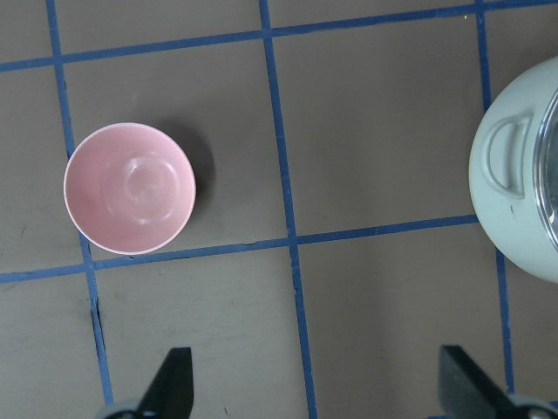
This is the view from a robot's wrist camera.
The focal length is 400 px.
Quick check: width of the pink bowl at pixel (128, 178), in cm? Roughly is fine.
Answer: I'd put it at 13cm.
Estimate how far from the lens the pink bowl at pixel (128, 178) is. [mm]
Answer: Depth: 459mm.
